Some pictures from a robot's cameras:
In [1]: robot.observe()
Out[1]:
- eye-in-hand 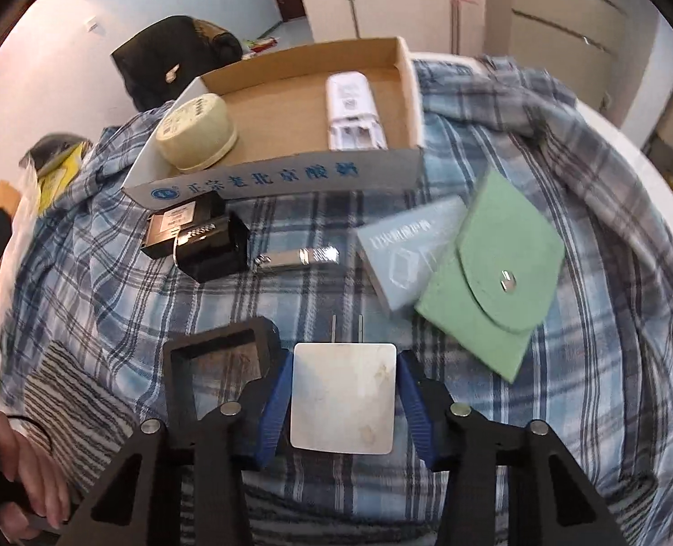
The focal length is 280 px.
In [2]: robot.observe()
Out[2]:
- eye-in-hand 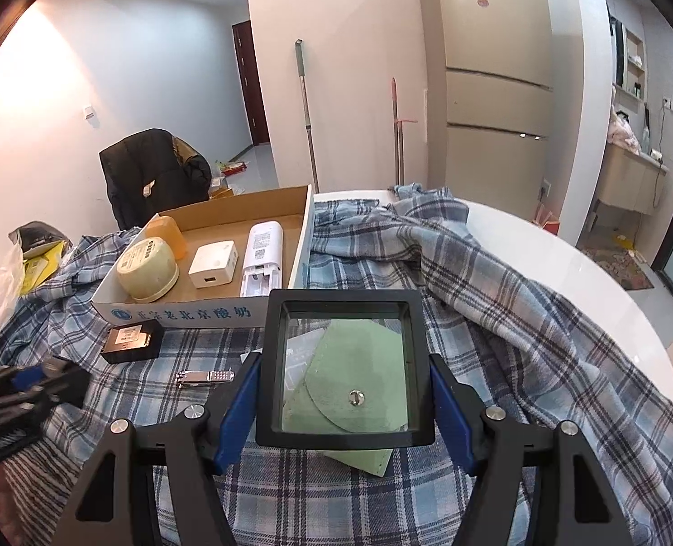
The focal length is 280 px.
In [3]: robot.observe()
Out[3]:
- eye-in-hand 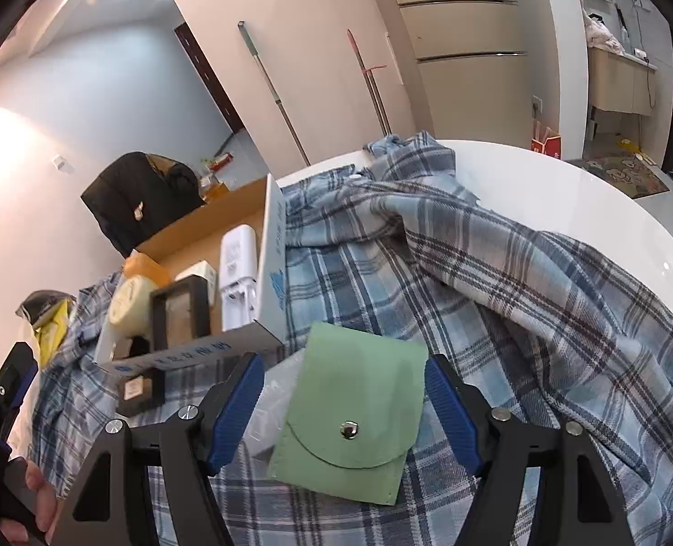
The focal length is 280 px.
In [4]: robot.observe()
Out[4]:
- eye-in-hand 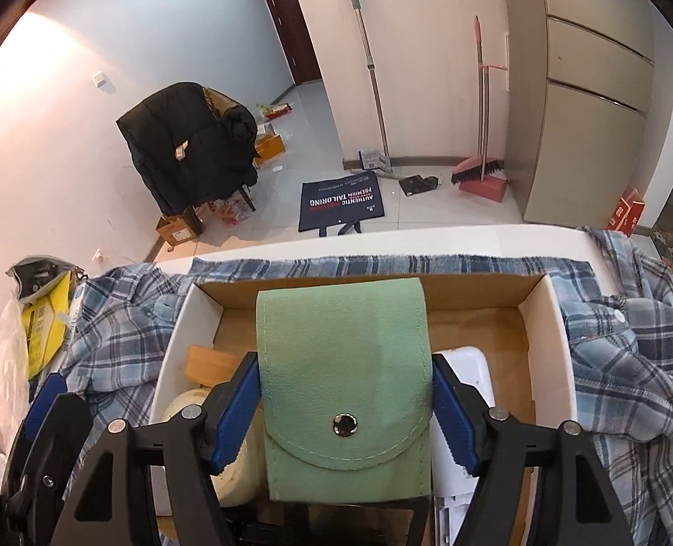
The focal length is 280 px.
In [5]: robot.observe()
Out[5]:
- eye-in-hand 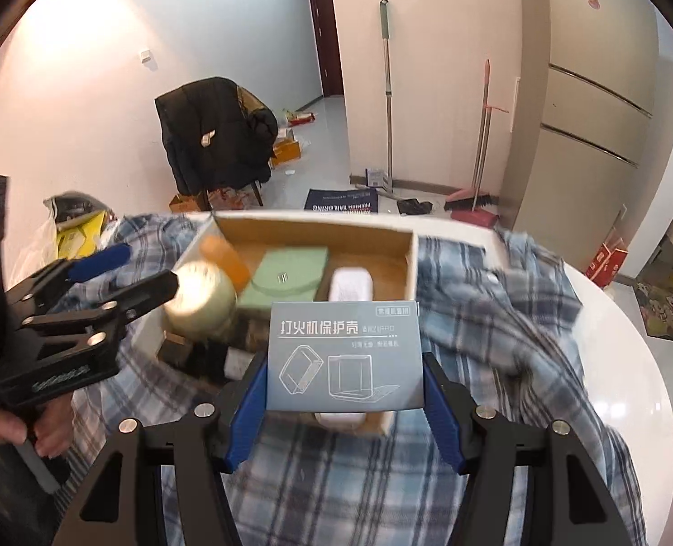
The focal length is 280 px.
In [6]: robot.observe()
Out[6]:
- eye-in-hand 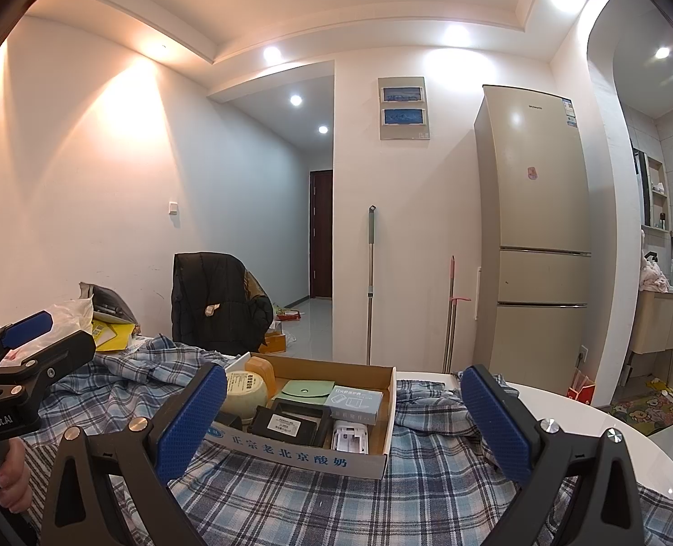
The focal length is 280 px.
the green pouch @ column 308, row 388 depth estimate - 0.357 m
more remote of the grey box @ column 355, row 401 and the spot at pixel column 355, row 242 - the spot at pixel column 355, row 242
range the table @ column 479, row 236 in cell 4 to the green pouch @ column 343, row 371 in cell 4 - 0.178 m
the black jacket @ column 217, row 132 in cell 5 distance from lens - 1.180 m
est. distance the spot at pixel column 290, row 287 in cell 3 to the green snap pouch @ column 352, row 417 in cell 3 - 0.126 m
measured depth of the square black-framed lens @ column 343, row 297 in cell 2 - 0.124 m
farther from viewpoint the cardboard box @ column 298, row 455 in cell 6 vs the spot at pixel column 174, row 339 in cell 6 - the spot at pixel column 174, row 339 in cell 6
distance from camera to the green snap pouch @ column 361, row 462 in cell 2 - 0.129 m
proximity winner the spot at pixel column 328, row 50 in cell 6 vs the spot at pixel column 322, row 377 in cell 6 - the spot at pixel column 322, row 377 in cell 6
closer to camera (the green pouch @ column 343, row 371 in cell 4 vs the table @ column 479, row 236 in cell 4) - the green pouch
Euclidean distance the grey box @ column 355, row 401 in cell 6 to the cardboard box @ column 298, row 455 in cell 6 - 0.101 m
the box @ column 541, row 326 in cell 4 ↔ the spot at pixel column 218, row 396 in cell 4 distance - 0.164 m
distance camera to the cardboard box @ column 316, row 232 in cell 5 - 0.290 m
